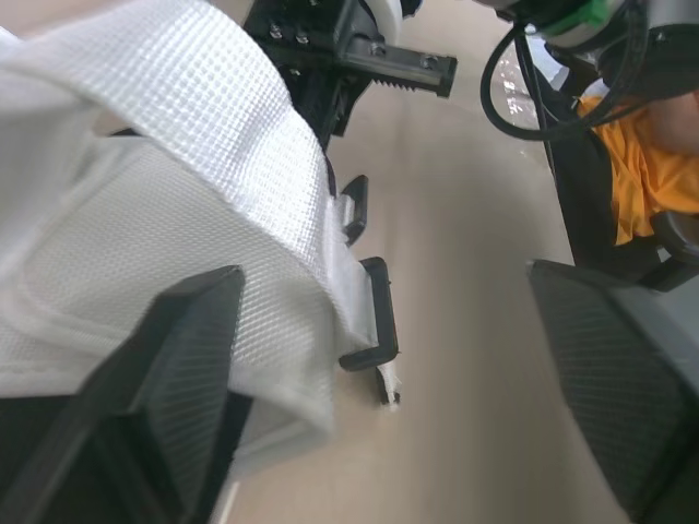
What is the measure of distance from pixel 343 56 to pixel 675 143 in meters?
0.915

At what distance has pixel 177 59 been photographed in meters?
0.082

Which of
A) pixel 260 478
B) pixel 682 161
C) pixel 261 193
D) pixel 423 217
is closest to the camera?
pixel 261 193

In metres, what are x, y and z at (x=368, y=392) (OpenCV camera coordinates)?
(0.006, 0.053, 0.169)

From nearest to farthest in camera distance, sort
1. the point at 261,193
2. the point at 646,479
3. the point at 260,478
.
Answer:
the point at 646,479 → the point at 261,193 → the point at 260,478

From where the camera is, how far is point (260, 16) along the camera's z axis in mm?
160

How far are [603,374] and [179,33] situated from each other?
101 millimetres

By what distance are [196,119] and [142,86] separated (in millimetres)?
10

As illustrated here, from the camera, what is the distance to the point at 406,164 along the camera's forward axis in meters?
0.264

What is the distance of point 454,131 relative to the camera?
0.305 meters

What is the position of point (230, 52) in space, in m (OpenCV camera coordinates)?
(-0.026, -0.044, 0.092)

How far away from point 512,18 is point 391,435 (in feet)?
0.811

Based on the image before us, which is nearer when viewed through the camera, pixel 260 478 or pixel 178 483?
pixel 178 483

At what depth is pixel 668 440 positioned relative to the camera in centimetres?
6.0

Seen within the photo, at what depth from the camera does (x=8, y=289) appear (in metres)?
0.118

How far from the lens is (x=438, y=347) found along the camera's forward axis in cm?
19.4

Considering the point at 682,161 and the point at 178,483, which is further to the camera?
the point at 682,161

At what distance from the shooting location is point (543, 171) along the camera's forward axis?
0.317 meters

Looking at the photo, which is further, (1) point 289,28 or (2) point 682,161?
(2) point 682,161

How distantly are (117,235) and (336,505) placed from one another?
110 mm

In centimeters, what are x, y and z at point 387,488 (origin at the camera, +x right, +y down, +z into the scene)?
(1.2, 8.1, 15.1)

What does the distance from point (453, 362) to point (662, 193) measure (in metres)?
0.859

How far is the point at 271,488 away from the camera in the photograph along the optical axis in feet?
0.450
